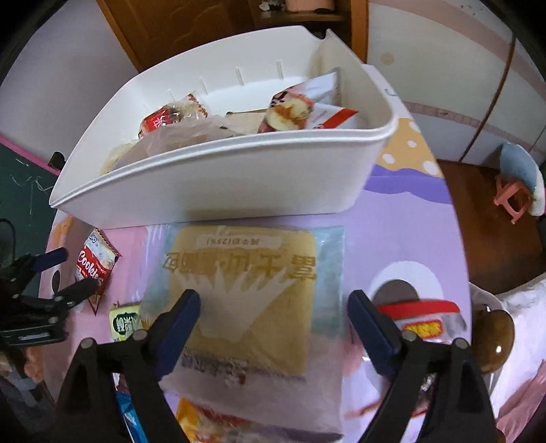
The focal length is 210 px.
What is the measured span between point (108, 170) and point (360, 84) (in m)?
0.272

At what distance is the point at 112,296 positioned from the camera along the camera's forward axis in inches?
6.30

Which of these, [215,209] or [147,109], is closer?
[215,209]

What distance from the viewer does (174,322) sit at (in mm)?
78

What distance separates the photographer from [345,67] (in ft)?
0.392

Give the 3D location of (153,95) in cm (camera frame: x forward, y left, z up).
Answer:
(24.2, 19.8, 22.9)

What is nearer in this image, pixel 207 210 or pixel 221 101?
pixel 207 210

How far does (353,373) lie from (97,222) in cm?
27.6

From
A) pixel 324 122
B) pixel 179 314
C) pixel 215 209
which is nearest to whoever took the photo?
pixel 179 314

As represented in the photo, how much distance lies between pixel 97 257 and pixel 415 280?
295 millimetres

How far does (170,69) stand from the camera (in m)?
0.207

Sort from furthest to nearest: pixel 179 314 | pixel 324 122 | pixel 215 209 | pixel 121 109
pixel 121 109 → pixel 215 209 → pixel 324 122 → pixel 179 314

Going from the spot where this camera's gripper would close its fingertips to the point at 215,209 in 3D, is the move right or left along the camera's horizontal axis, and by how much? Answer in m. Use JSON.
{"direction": "left", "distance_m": 0.044}

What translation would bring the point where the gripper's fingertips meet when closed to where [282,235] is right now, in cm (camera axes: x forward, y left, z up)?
(0.5, -0.4, 3.6)

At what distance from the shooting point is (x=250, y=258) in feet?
0.422

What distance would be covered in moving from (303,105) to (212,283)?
134mm

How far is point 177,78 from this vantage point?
225mm

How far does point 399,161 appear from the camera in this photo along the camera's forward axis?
0.160m

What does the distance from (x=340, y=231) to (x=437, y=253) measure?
0.273 ft

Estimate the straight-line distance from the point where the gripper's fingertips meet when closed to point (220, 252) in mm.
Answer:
44

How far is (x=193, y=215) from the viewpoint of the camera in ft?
0.512

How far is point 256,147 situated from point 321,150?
2.8cm

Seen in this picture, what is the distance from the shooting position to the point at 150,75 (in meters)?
0.208

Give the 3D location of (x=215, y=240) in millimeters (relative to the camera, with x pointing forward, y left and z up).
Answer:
(138, 40, -4)

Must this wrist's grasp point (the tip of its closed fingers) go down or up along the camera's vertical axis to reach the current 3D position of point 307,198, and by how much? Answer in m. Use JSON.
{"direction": "up", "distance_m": 0.059}

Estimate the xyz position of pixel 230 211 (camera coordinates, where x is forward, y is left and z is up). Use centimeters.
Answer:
(14.9, 3.2, 1.7)
